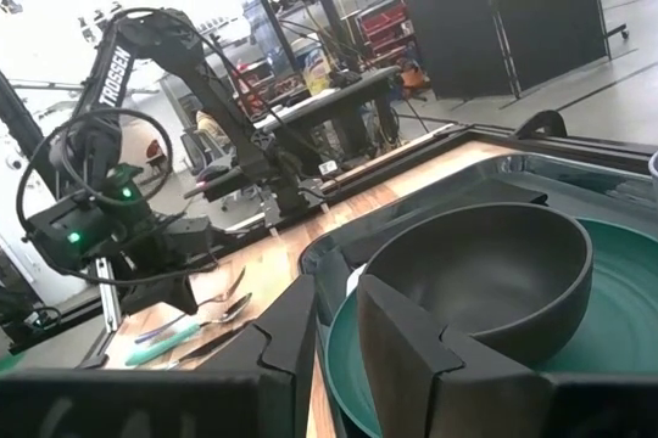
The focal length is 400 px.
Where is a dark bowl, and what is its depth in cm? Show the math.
Pixel: (489, 263)
Opposite edges: (417, 225), (585, 310)
Apparent span = √((585 - 417)² + (310 - 225)²) = 188 px
Physical span ≈ 13.8 cm
Distance = focal length × physical span / apparent span = 400 × 13.8 / 188 = 29.4 cm
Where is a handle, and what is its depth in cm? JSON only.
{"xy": [145, 354], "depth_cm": 52.8}
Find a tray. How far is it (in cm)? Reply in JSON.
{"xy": [595, 192], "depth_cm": 43.6}
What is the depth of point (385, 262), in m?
0.322
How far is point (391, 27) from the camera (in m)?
4.414
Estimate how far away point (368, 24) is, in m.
4.370
